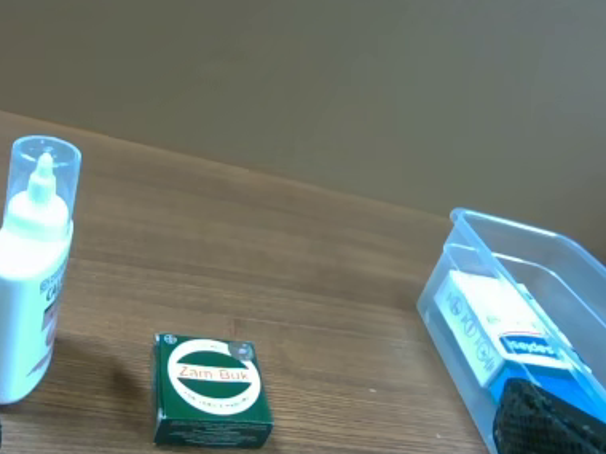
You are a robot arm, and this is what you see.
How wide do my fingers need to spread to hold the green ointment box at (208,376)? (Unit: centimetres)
6.2 centimetres wide.

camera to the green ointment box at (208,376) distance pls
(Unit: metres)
The green ointment box at (208,376) sits about 0.295 metres away.

